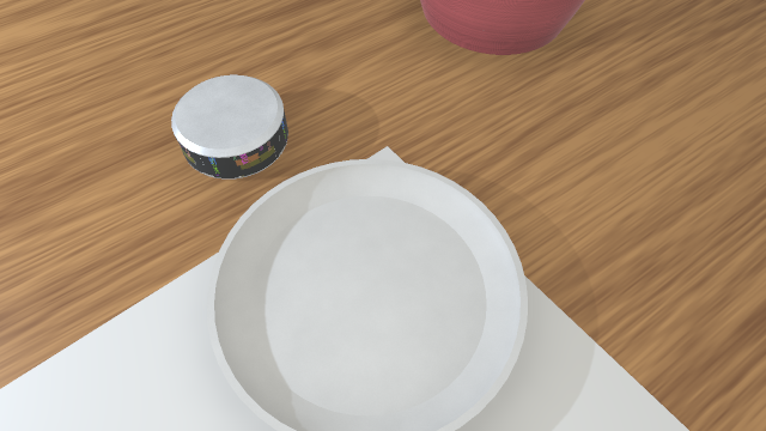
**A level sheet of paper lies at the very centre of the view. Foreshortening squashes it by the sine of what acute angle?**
57°

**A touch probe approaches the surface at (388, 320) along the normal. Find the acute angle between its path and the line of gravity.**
0°

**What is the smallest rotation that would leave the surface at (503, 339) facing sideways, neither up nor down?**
53°

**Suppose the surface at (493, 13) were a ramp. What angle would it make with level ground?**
78°

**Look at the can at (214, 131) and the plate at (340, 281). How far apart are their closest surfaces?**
0.030 m

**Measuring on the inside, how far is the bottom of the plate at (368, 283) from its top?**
0.015 m

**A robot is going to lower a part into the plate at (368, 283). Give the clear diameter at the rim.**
0.197 m

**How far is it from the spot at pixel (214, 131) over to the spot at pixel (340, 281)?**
0.148 m

